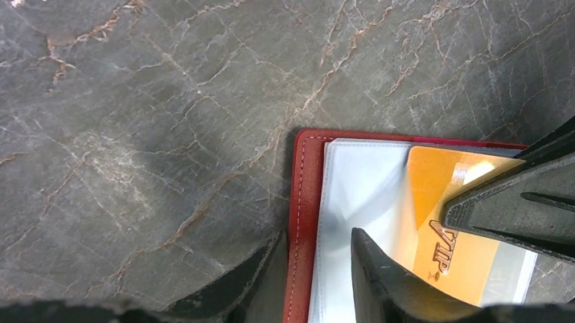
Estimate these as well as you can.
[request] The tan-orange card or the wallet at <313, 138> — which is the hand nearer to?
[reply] The wallet is the nearer one.
